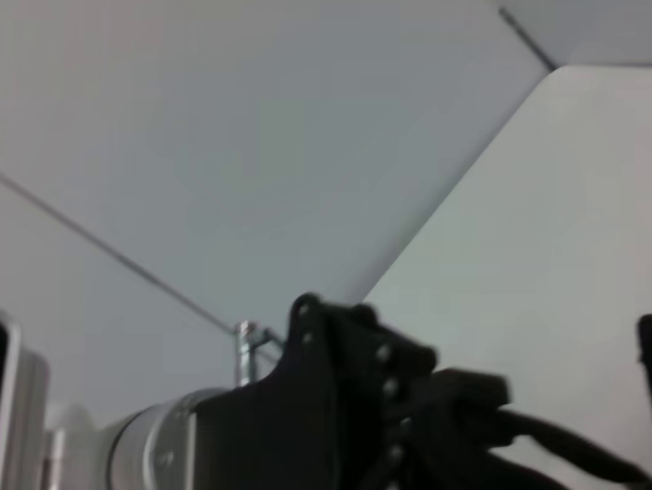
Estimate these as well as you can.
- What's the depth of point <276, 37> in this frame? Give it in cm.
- 65.7 centimeters
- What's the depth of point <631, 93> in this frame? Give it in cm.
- 60.5 centimeters
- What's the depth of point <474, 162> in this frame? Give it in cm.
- 74.9 centimeters
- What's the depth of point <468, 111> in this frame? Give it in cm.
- 73.6 centimeters
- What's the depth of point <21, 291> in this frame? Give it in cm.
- 64.0 centimeters
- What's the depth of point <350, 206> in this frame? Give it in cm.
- 72.1 centimeters
